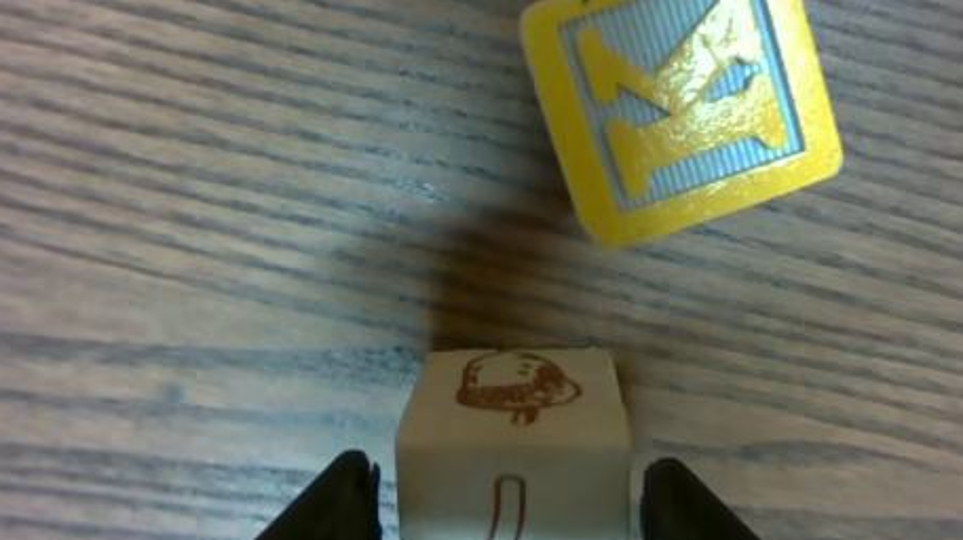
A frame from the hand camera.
Q1. Looking down from my wrist, is the yellow cube off to my left? True or false?
A1. false

